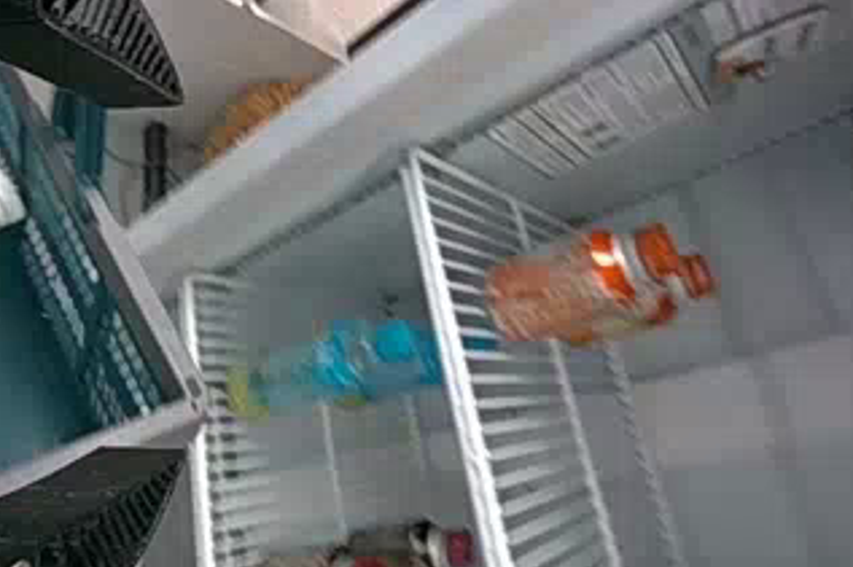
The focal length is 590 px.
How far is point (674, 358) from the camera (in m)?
0.619
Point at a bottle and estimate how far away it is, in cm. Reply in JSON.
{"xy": [582, 283], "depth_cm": 39.2}
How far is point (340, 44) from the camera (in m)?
1.438
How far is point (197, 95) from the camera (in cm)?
144.5
